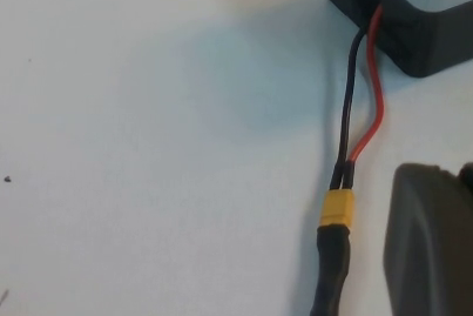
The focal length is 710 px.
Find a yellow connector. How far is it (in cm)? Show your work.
Position in the image: (339, 209)
Edge pixels: (336, 225), (338, 189)
Span in pixels = sqrt((338 - 336)^2 + (225 - 189)^2) = 36 px
True span ≈ 1.3 cm
Distance from the camera = focal length * true span / span in pixels = 710 * 1.3 / 36 = 25.6 cm
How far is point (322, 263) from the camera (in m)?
0.238
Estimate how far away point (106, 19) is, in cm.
35.3
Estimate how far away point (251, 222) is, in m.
0.258
